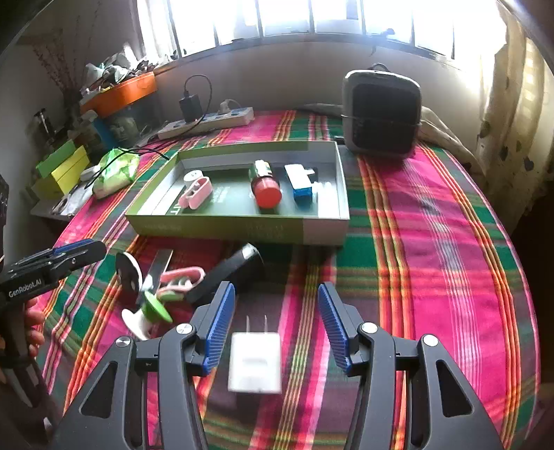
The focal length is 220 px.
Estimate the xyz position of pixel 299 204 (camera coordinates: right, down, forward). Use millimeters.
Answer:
(24, -22, 232)

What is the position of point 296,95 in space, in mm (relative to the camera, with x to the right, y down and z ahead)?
(53, -358, 516)

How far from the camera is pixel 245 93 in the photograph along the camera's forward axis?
539 millimetres

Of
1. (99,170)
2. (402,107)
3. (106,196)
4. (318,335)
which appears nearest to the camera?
(318,335)

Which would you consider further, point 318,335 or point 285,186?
point 285,186

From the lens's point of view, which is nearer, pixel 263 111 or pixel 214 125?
pixel 214 125

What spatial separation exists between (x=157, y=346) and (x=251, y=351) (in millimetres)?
65

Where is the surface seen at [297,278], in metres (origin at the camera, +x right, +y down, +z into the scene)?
(0.017, 0.044, 0.172)

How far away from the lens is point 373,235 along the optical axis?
19.2 centimetres

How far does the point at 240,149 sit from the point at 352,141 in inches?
6.41

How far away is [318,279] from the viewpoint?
0.552 ft

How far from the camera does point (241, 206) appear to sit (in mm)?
241

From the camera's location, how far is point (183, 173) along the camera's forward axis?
316 millimetres

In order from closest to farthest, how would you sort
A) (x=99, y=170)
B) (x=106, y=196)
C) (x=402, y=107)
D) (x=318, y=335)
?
(x=318, y=335)
(x=402, y=107)
(x=106, y=196)
(x=99, y=170)

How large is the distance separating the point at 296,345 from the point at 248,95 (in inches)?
24.52

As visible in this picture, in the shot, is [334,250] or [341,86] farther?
[341,86]

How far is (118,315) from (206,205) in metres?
0.163

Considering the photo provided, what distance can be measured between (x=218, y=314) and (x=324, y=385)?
0.296ft

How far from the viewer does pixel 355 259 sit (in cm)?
17.7

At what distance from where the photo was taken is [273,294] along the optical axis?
16.4 centimetres

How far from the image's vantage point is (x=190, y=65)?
0.494 m

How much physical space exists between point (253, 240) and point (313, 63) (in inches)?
20.53

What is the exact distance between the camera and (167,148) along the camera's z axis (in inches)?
16.90
